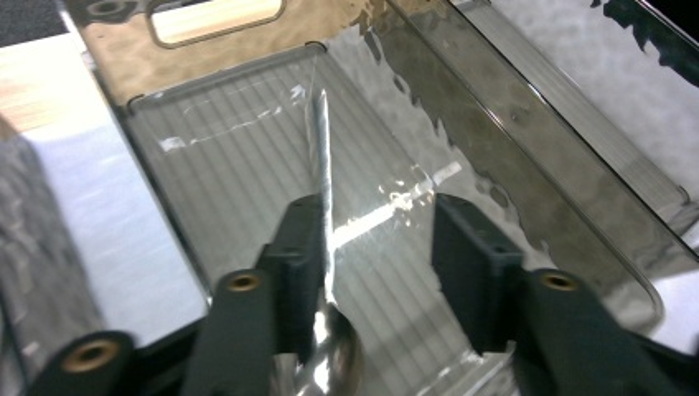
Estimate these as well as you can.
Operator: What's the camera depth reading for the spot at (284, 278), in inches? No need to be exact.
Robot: 3 inches
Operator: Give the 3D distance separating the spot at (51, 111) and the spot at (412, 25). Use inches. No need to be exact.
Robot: 9 inches
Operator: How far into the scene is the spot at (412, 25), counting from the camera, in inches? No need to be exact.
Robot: 8 inches
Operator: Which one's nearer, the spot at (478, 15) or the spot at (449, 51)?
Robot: The spot at (449, 51)
